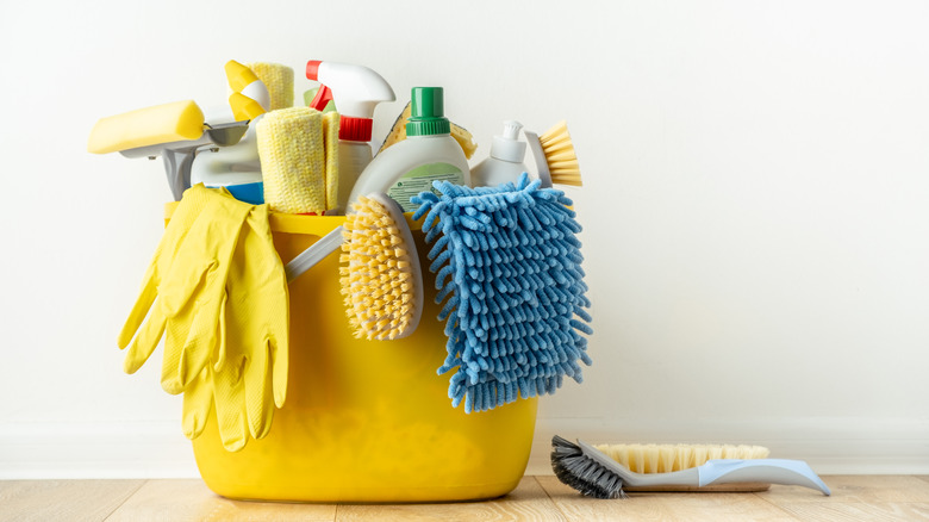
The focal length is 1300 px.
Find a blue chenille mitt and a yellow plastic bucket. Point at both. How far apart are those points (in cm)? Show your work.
Blue chenille mitt: at (507, 290), depth ≈ 108.1 cm
Yellow plastic bucket: at (366, 408), depth ≈ 112.5 cm
Offset in the image plane ≈ 16.0 cm
Depth offset = 112.5 − 108.1 = 4.4 cm
Total distance = √(offset in the image plane² + depth offset²) = √(16.0² + 4.4²) = 16.6 cm
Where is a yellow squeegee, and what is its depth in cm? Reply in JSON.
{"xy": [164, 137], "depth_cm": 110.7}
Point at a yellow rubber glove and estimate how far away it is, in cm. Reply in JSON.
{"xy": [245, 343], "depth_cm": 110.4}
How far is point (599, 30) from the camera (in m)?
1.386
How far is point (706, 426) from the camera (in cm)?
139.7
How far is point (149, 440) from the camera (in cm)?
133.7
